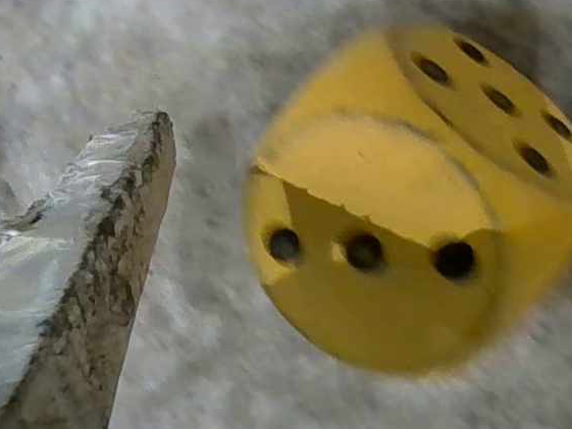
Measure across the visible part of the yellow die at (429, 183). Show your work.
Physical span ≈ 6.2 cm
Edges: (294, 327), (529, 79)
Apparent span = √((529 − 294)² + (327 − 79)²) = 342 px
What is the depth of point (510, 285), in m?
0.095
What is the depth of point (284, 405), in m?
0.186
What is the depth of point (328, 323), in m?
0.109
